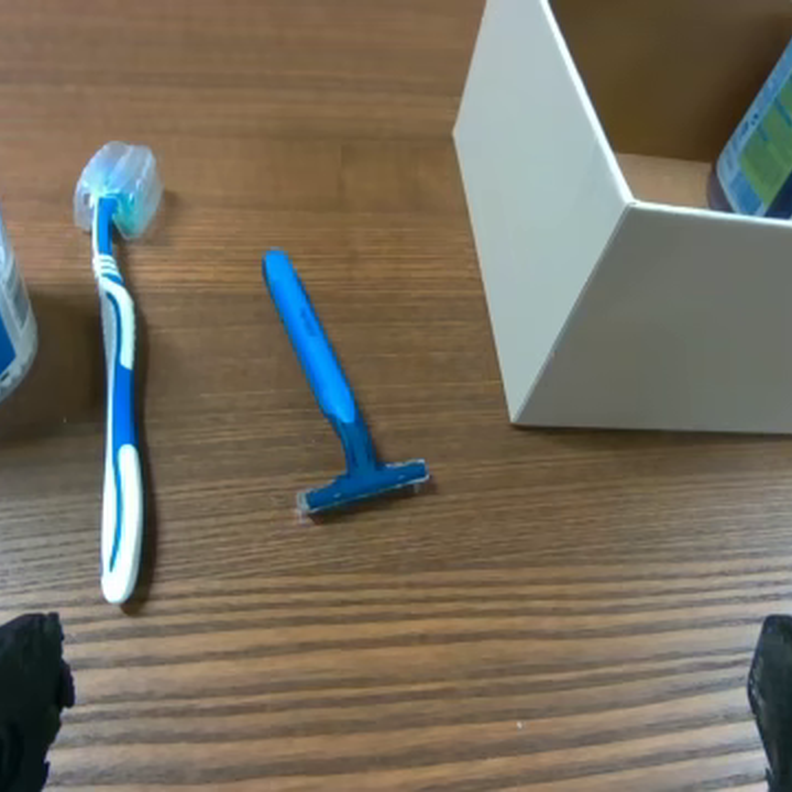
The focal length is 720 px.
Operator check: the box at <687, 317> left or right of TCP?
right
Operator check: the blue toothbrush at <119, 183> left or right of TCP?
left
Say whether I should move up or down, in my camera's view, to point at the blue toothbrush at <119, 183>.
up
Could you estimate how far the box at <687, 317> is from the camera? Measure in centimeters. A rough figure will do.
22 cm
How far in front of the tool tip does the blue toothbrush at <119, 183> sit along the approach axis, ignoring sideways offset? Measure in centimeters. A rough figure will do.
21 cm
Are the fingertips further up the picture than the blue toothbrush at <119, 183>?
no
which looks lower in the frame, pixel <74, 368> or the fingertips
the fingertips
